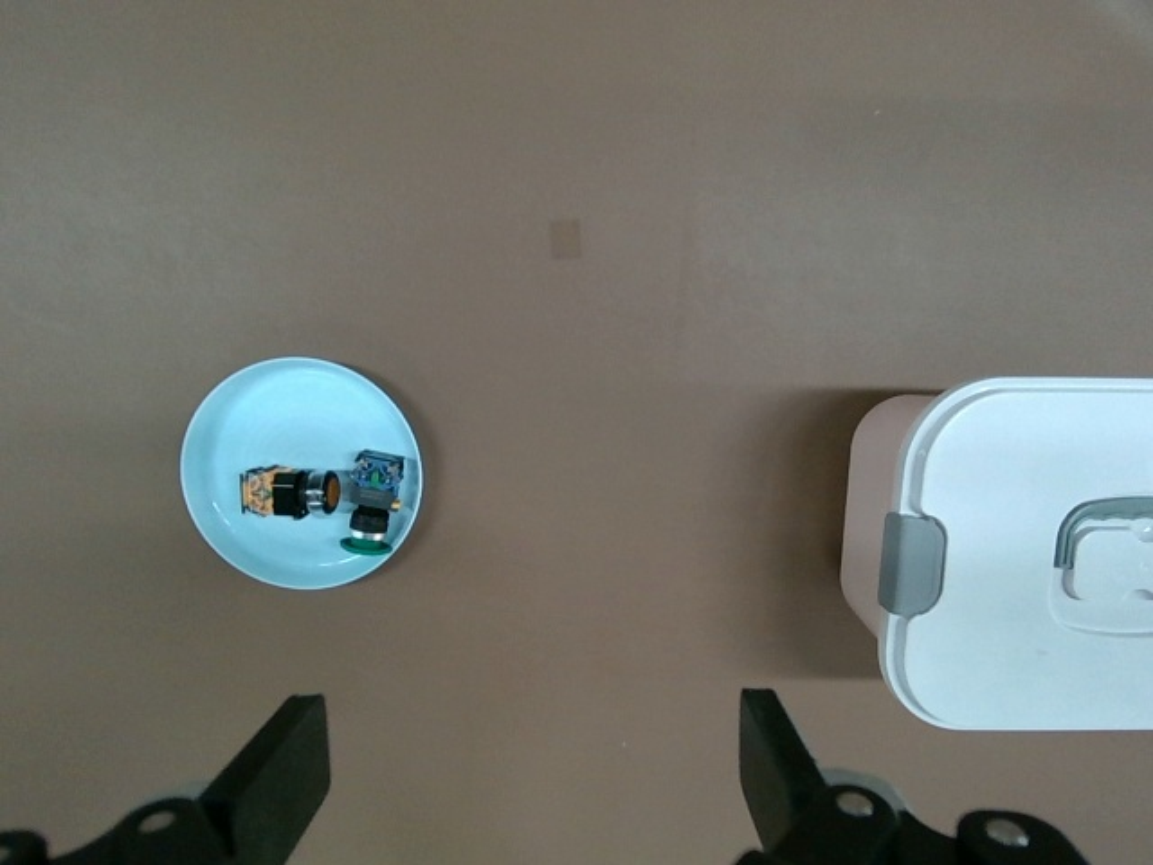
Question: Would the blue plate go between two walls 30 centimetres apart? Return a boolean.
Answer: true

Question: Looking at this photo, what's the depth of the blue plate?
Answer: From the viewpoint of this photo, the blue plate is 54.7 centimetres away.

